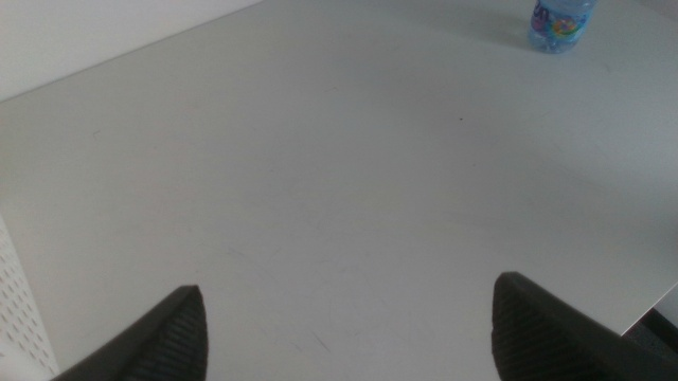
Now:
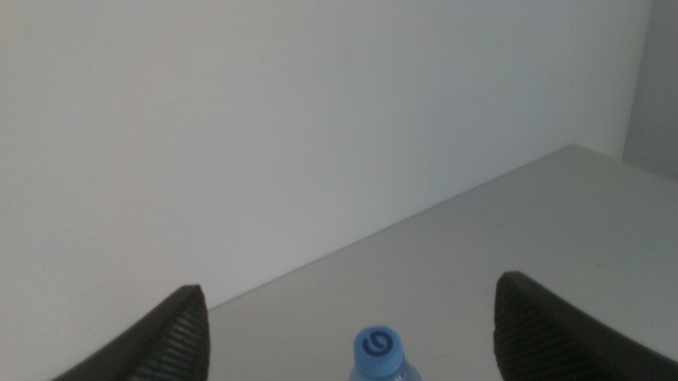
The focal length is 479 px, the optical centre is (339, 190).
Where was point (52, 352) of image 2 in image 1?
out of view
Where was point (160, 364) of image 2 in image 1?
on the gripper
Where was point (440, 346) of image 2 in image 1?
[331, 74]
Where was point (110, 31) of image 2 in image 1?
out of view
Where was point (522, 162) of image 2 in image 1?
out of view
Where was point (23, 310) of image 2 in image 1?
out of view
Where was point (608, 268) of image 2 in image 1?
[479, 14]
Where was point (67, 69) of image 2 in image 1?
out of view
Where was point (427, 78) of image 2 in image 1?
out of view
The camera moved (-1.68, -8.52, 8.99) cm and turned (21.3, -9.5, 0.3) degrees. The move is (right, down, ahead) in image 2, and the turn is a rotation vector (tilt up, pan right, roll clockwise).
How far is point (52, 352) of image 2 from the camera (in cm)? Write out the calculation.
In image 1: out of view, so can't triangulate
Depth by eye ≈ 51.8 cm
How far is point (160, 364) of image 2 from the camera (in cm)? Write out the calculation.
In image 1: it moves with the camera, so can't triangulate
Depth by eye ≈ 9.1 cm
